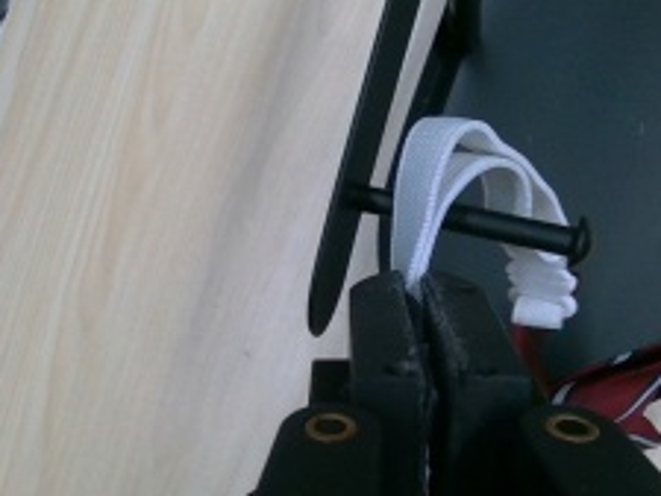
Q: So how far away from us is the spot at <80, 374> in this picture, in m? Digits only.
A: 0.346
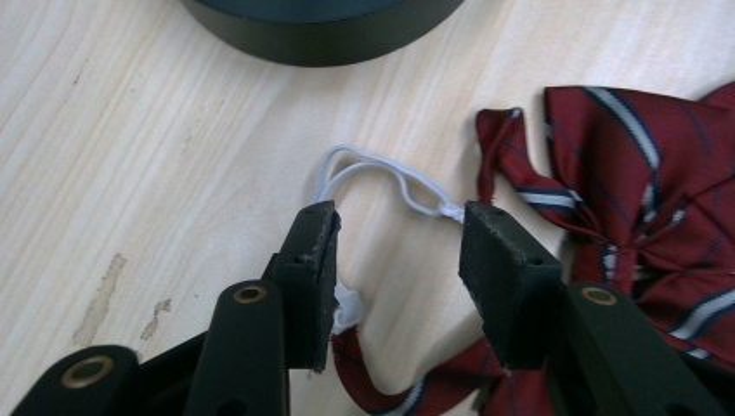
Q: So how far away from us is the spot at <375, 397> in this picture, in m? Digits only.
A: 0.137
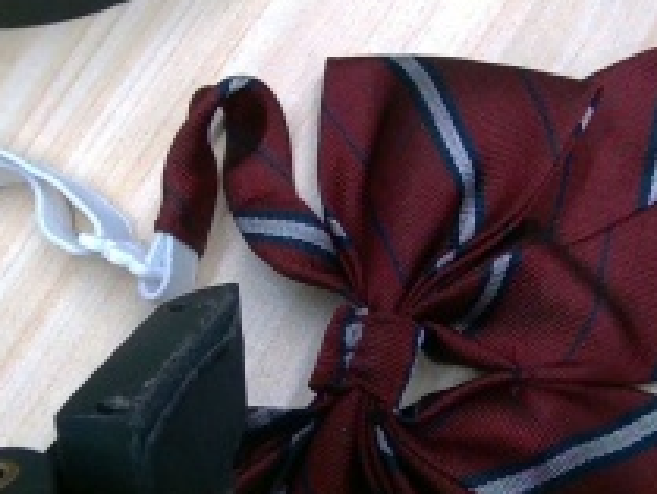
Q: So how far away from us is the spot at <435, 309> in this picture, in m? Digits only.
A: 0.116
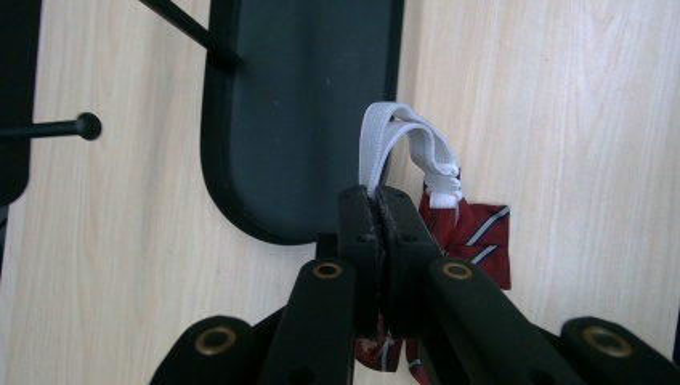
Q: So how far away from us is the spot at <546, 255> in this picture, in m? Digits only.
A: 0.250
